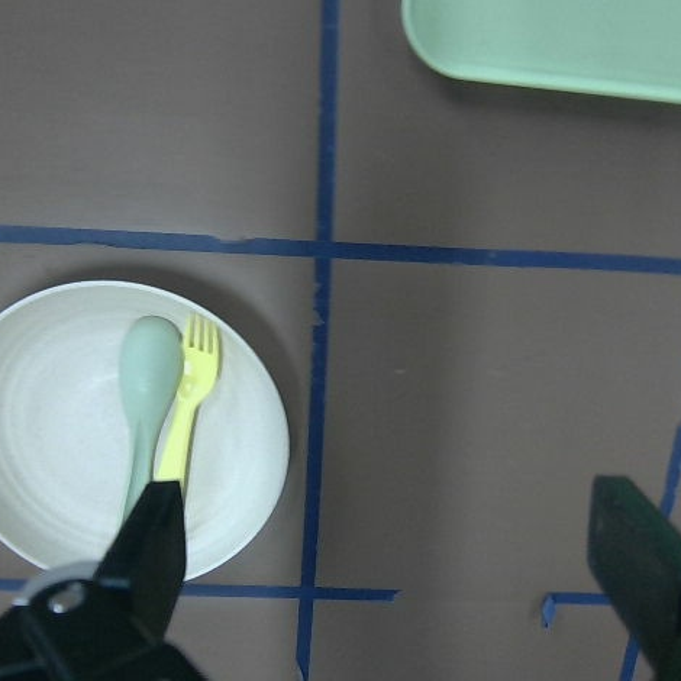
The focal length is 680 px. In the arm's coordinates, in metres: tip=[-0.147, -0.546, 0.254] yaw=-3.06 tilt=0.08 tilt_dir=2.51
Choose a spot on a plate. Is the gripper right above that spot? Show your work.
Plate: at (36, 431)
Spot straight below the gripper: (337, 286)
Gap right in the picture: about -0.190 m
Gap up in the picture: about -0.087 m
Picture right, in the arm's axes = (cos(yaw), sin(yaw)) = (cos(-3.06), sin(-3.06)) = (-0.997, -0.082)
Picture up, in the arm's axes = (-sin(yaw), cos(yaw)) = (0.082, -0.997)
Move = gap right * picture right + gap up * picture up = -0.190 * (-0.997, -0.082) + (-0.087) * (0.082, -0.997) = (0.182, 0.102) m
Goal = tip + move = (-0.147, -0.546) + (0.182, 0.102) = (0.035, -0.444) m
Distance to move = sqrt(0.182^2 + 0.102^2) = 0.209 m
Lined up (within 0.02 m)? 0.209 >= 0.02, so no
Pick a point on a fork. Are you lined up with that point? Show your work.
Fork: at (200, 339)
Spot straight below the gripper: (337, 286)
Gap right in the picture: about -0.082 m
Gap up in the picture: about -0.027 m
Picture right, in the arm's axes = (cos(yaw), sin(yaw)) = (cos(-3.06), sin(-3.06)) = (-0.997, -0.082)
Picture up, in the arm's axes = (-sin(yaw), cos(yaw)) = (0.082, -0.997)
Move = gap right * picture right + gap up * picture up = -0.082 * (-0.997, -0.082) + (-0.027) * (0.082, -0.997) = (0.080, 0.034) m
Goal = tip + move = (-0.147, -0.546) + (0.080, 0.034) = (-0.067, -0.512) m
Distance to move = sqrt(0.080^2 + 0.034^2) = 0.087 m
Lined up (within 0.02 m)? 0.087 >= 0.02, so no
